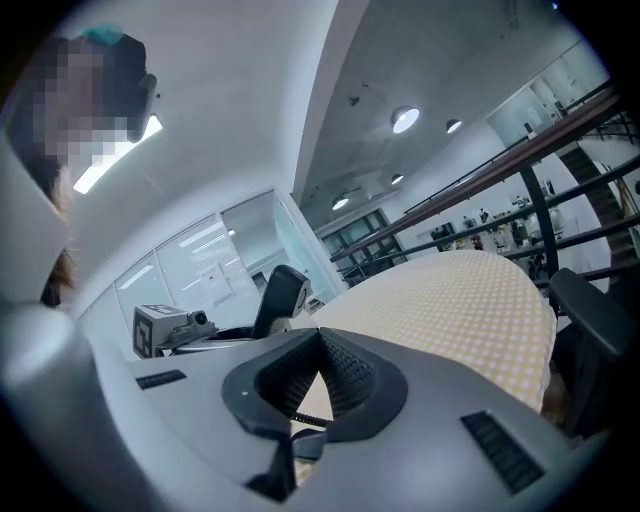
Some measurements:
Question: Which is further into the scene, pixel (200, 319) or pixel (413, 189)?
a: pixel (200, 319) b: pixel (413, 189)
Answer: b

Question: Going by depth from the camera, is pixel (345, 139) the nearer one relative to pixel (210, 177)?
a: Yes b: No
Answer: b

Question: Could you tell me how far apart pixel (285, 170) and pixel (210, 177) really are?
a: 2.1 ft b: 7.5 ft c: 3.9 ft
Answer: c

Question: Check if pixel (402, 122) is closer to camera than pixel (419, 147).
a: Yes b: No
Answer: a

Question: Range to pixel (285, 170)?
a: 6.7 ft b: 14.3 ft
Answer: a

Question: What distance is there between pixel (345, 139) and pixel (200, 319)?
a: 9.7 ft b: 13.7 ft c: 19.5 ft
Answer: b

